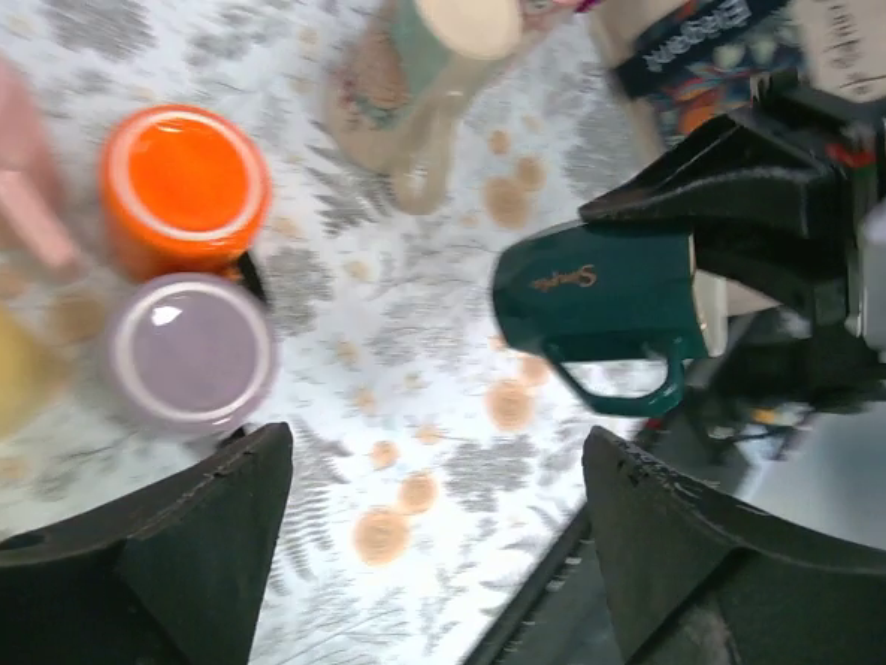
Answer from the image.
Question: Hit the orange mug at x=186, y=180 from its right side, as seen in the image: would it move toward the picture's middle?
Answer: No.

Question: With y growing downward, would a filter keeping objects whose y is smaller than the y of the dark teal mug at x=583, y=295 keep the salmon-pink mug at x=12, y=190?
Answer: Yes.

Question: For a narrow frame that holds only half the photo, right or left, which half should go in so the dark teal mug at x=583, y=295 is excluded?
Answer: Left.

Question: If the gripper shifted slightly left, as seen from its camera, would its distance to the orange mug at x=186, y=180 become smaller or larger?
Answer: Smaller.

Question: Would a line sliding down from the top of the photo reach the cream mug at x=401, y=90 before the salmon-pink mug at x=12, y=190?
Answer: Yes.

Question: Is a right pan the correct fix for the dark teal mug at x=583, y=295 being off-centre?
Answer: Yes.

